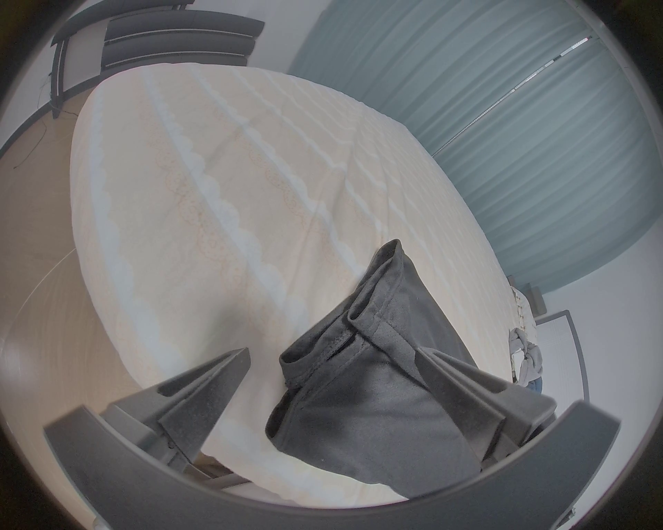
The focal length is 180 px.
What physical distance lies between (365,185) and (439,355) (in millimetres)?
224

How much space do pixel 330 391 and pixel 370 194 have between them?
227 millimetres

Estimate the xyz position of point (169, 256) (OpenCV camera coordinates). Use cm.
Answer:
(-9.2, -0.5, 8.1)

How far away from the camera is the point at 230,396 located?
64mm

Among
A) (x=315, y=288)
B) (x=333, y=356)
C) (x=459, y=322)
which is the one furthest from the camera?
(x=459, y=322)

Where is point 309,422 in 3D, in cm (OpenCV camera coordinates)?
(-1.2, 9.2, 8.3)

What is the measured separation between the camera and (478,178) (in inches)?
41.17

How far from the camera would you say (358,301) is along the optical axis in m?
0.13

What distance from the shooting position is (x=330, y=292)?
0.14m

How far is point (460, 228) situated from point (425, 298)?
44.7 cm

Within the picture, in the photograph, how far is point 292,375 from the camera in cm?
8.9

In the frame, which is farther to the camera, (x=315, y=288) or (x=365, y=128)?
(x=365, y=128)

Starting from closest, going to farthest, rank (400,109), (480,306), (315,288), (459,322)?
(315,288) → (459,322) → (480,306) → (400,109)

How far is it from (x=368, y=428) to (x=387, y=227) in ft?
0.68

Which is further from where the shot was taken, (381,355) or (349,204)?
(349,204)

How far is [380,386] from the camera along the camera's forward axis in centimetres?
11.3

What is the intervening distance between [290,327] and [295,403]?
1.77 inches

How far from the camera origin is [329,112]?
0.32 meters

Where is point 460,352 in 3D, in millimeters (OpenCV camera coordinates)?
(174, 118, 193)

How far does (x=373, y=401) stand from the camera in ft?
0.34

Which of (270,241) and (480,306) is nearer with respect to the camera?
(270,241)

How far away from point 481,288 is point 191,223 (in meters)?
0.58

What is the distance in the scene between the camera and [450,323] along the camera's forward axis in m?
0.23
